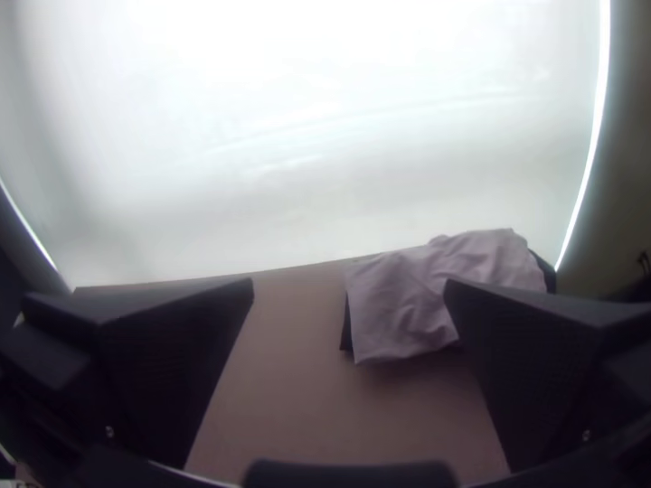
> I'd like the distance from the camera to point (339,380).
Approximately 0.426 meters.
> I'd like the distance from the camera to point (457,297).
Approximately 0.096 meters.
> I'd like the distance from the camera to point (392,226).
Approximately 0.703 meters.
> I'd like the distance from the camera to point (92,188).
Approximately 0.655 meters.
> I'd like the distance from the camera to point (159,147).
Approximately 0.579 meters.
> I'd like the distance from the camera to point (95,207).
Approximately 0.698 meters.
